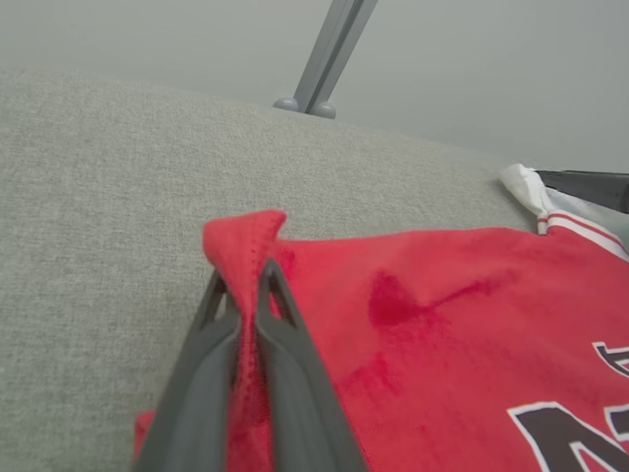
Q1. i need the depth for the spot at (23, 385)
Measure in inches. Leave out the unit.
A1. 4.1

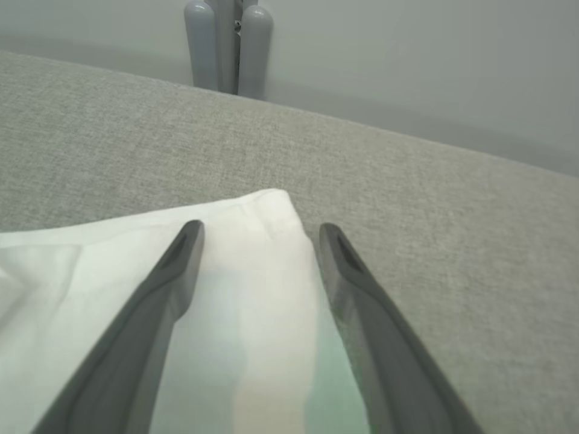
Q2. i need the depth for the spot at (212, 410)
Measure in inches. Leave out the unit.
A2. 3.5

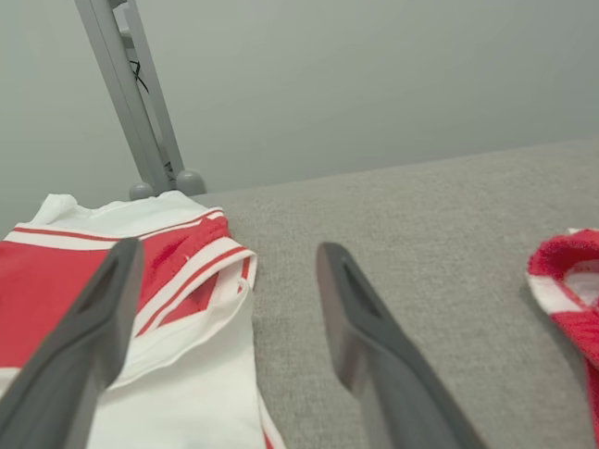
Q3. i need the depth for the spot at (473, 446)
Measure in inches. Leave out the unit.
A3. 2.6

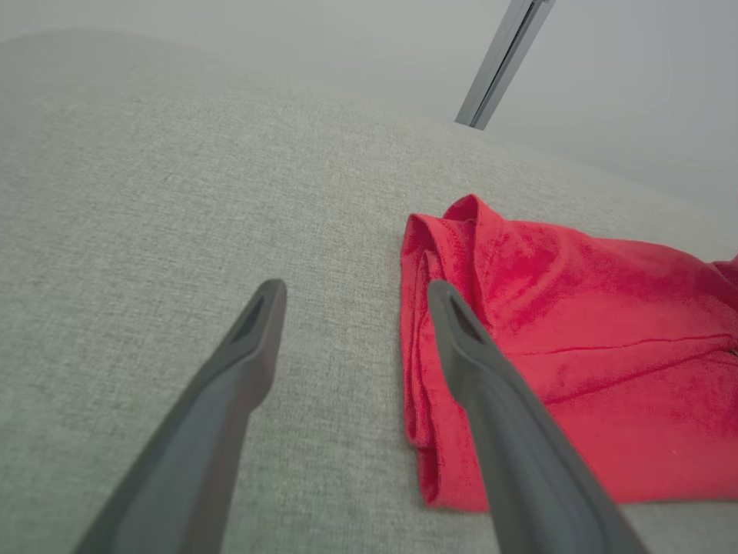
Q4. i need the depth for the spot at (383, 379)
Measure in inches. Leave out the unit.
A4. 6.0

